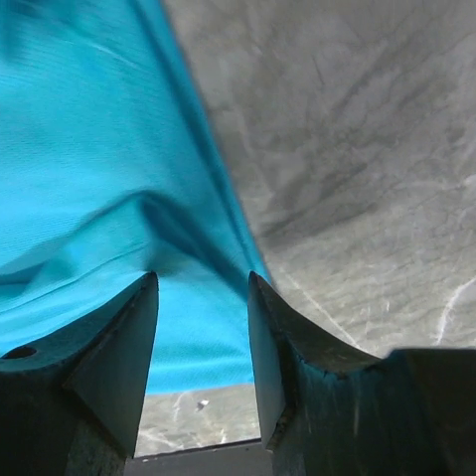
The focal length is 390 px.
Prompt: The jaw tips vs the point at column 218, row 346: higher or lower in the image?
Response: higher

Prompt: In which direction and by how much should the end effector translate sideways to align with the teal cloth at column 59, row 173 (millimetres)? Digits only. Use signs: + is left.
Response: 47

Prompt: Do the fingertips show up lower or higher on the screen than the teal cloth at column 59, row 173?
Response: lower

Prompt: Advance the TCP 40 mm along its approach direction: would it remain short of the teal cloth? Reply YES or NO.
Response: NO

